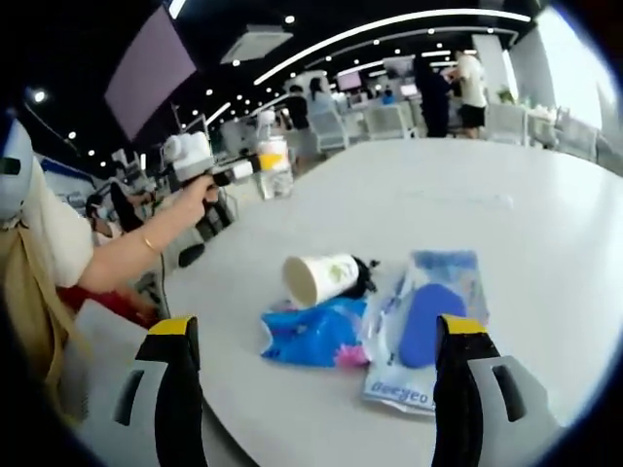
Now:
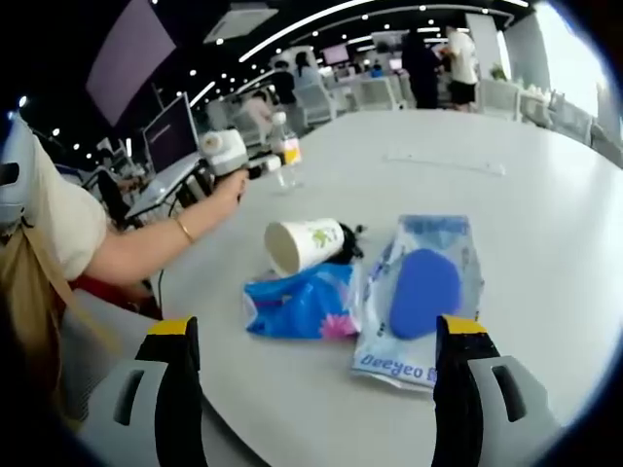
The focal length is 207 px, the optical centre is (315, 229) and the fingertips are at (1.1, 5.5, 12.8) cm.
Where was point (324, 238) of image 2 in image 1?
[339, 273]
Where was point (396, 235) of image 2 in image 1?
[407, 270]
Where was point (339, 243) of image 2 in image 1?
[353, 278]
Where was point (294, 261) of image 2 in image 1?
[312, 294]
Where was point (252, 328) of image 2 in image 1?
[267, 354]
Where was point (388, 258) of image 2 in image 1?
[400, 292]
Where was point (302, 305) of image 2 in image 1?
[317, 336]
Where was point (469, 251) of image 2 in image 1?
[476, 285]
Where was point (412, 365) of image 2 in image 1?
[418, 391]
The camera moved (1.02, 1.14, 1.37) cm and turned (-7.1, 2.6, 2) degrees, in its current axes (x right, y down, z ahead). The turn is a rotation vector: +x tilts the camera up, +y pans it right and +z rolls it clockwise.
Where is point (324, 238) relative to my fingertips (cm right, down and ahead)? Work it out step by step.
In image 1: (339, 273)
Lens distortion: small
With the camera's turn undone = (339, 273) rotated by (7.1, -2.6, -2) degrees = (330, 246)
Shift in y = 246 - 238 = 8 px, too small to triangulate
Depth ~ 23.8 cm
Right of the camera = (x - centre x) * depth / focal length = (324 - 315) * 23.8 / 207 = 1.0 cm
Down from the camera = (y - centre y) * depth / focal length = (238 - 229) * 23.8 / 207 = 1.0 cm
From the fingertips = (right, down, depth) - fingertips = (1.0, 1.0, 23.8) - (1.1, 5.5, 12.8) = (-0.1, -4.5, 11.0) cm
Would the fingertips close on that exact spot? no
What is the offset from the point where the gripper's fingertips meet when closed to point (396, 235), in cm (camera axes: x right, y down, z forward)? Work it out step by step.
In image 1: (407, 270)
Lens distortion: small
With the camera's turn undone = (407, 270) rotated by (7.1, -2.6, -2) degrees = (396, 240)
Shift in y = 240 - 235 = 5 px, too small to triangulate
Depth ~ 25.2 cm
Right of the camera ~ 10.4 cm
Down from the camera ~ 0.8 cm
From the fingertips = (right, down, depth) - fingertips = (10.4, 0.8, 25.2) - (1.1, 5.5, 12.8) = (9.3, -4.7, 12.4) cm
Would the fingertips close on that exact spot? no
